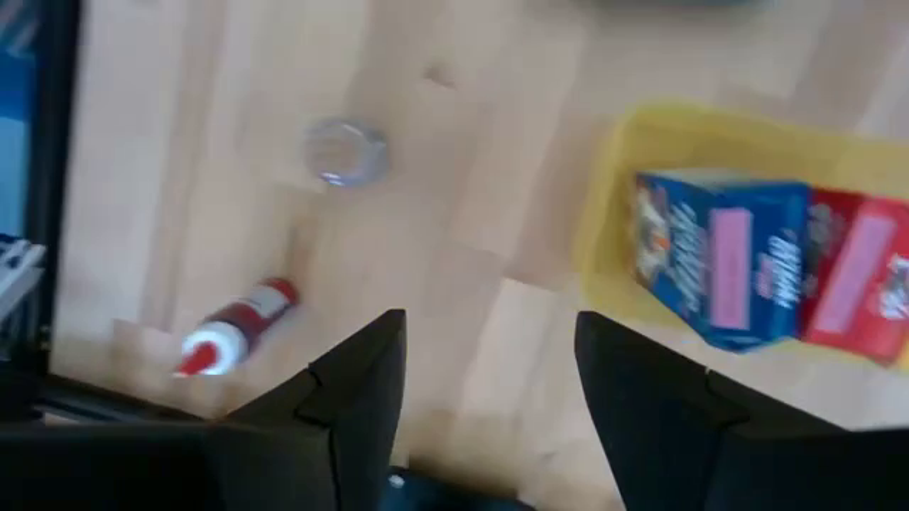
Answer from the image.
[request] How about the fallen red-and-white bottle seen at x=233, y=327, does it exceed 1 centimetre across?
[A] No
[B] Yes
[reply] [B] Yes
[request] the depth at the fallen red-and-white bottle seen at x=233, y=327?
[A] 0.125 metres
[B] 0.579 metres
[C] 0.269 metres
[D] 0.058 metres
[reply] [C] 0.269 metres
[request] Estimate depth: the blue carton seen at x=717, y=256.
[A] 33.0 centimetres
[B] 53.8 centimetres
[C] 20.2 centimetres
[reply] [C] 20.2 centimetres
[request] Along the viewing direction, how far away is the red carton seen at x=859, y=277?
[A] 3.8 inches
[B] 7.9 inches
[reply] [B] 7.9 inches
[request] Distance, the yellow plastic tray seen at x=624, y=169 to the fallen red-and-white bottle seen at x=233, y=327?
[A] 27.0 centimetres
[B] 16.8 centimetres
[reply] [A] 27.0 centimetres
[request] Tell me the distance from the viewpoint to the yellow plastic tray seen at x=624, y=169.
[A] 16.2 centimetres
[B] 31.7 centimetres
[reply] [B] 31.7 centimetres
